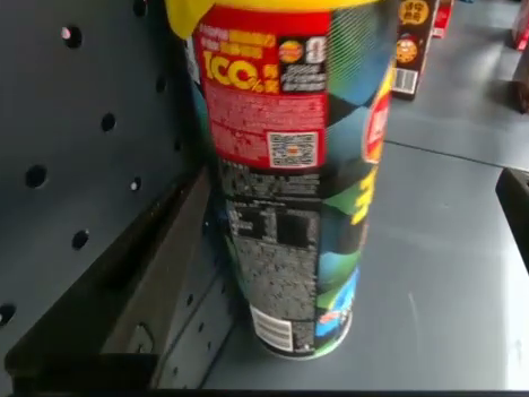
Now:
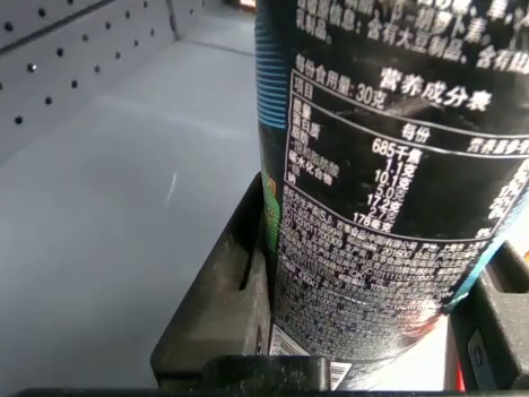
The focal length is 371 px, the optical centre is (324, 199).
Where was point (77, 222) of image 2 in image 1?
[365, 369]
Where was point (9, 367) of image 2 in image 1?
out of view
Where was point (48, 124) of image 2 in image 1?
hidden
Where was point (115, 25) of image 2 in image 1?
hidden
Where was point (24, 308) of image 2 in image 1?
out of view
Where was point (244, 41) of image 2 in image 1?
[417, 136]
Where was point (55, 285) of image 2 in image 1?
out of view
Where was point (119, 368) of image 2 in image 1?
out of view
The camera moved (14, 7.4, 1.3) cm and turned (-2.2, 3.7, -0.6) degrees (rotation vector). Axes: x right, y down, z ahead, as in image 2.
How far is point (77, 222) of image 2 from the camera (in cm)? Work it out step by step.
Same point in image 1: (365, 369)
Lens distortion: small
Without the rotation = (365, 369) rotated by (2.2, -3.7, 0.6) degrees = (339, 352)
Parallax in x = 339 - 77 = 262 px
Pixels from centre = 339 - 324 = 15 px
Depth = (focal length × move right - pixels from centre × move ahead) / parallax = (371 × 14 - 15 × 1.3) / 262 = (5194 - 19.5) / 262 = 5174.5 / 262 = 19.8 cm
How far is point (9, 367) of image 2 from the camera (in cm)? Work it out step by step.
Same point in image 1: out of view, so can't triangulate
Depth ≈ 14.8 cm
